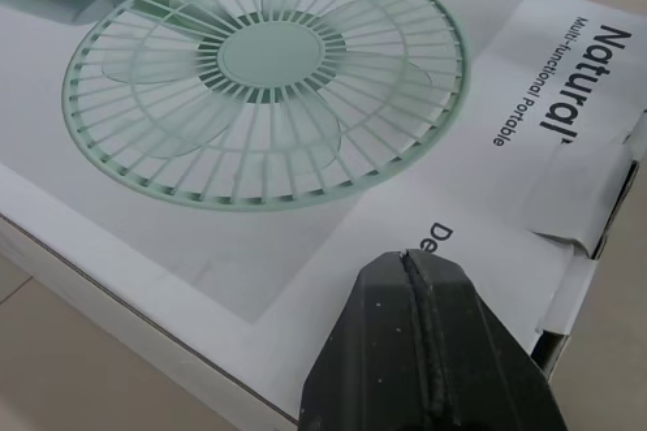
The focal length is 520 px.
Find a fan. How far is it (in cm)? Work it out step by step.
Pixel: (280, 81)
Edges: (63, 103), (466, 63)
Apparent size = √((466 - 63)² + (103 - 63)²) = 405 px
True size ≈ 10.2 cm
Distance from the camera = focal length · true size / apparent size = 520 · 10.2 / 405 = 13.1 cm
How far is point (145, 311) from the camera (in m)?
0.09
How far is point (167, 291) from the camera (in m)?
0.09
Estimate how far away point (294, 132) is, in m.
0.12
